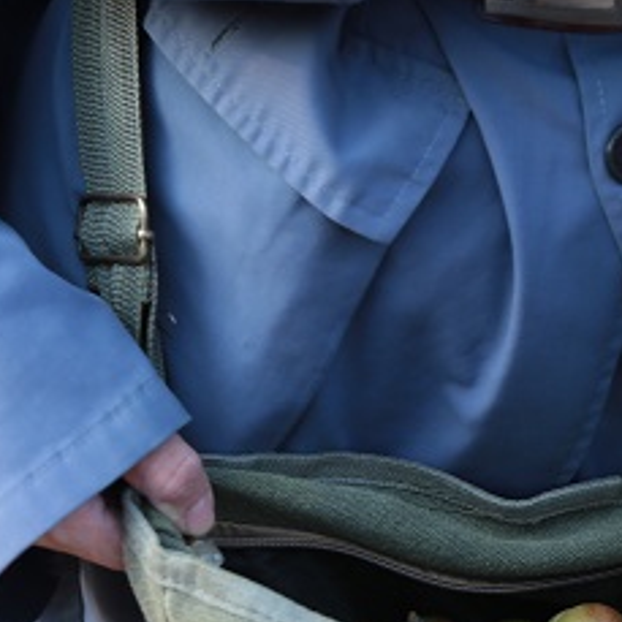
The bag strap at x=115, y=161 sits 1.2 m from the camera.
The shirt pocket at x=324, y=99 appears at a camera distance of 1.2 m.
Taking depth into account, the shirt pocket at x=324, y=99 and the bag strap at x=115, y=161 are 0.1 m apart.
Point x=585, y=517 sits 1.3 m from the camera.
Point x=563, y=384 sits 1.3 m from the camera.
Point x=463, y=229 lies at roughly 1.2 m from the camera.
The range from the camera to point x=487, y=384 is 1.3 m.
